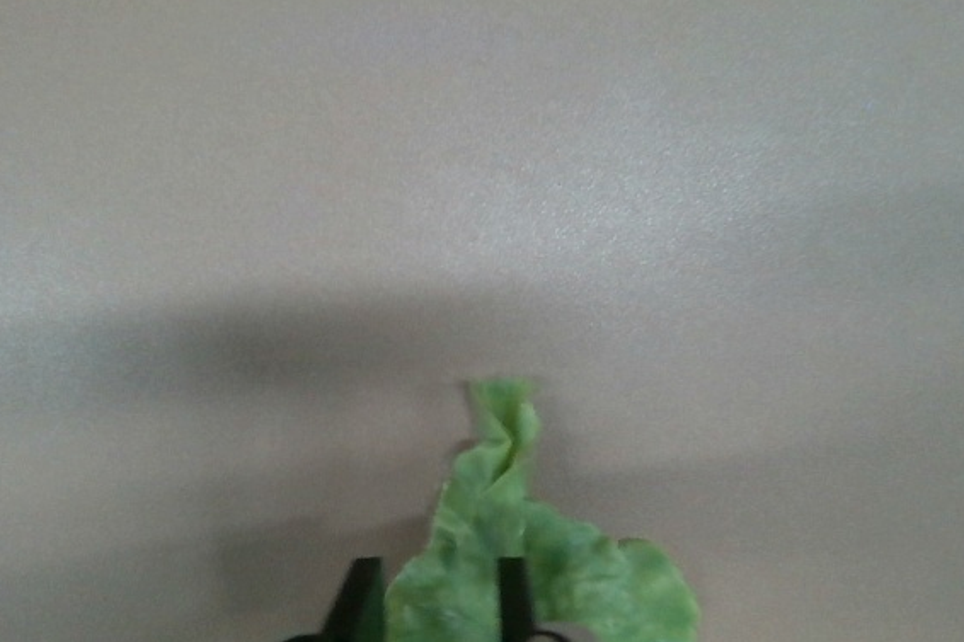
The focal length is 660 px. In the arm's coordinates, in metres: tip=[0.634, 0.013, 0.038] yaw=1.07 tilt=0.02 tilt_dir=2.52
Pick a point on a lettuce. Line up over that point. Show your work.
Lettuce: pixel (620, 588)
Going straight down, the gripper lands at: (439, 589)
Error right in the picture ≈ 0.050 m
Error up in the picture ≈ -0.008 m
Picture right, in the arm's axes = (cos(yaw), sin(yaw)) = (cos(1.07), sin(1.07)) = (0.480, 0.877)
Picture up, in the arm's axes = (-sin(yaw), cos(yaw)) = (-0.877, 0.480)
Move = error right × picture right + error up × picture up = 0.050 × (0.480, 0.877) + (-0.008) × (-0.877, 0.480) = (0.031, 0.040) m
New position = tip + move = (0.634, 0.013) + (0.031, 0.040) = (0.665, 0.053) m
Length of the move = √(0.031² + 0.040²) = 0.051 m
Already lined up (within 0.02 m)? 0.051 ≥ 0.02, so no
